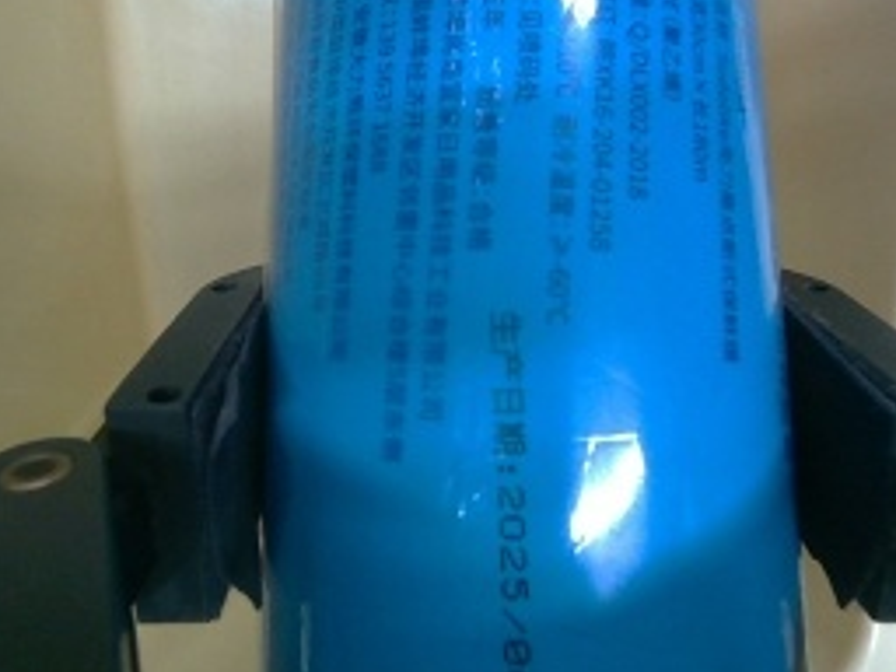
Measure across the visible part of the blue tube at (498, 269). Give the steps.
True span ≈ 5.1 cm
Edges: (271, 269), (775, 269)
Span in pixels = 775 - 271 = 504 px
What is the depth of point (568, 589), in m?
0.063
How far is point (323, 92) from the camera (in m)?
0.075
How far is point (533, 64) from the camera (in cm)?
6.8
